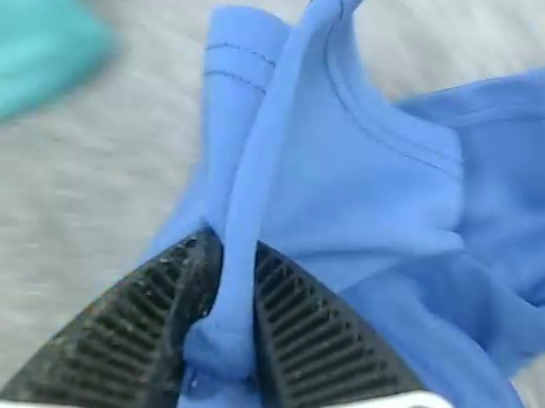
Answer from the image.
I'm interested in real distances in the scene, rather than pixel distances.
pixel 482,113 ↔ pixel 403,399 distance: 0.15 m
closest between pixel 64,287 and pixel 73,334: pixel 73,334
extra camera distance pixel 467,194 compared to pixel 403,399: 0.12 m
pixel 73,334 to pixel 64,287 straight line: 0.14 m
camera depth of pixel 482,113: 0.20 m
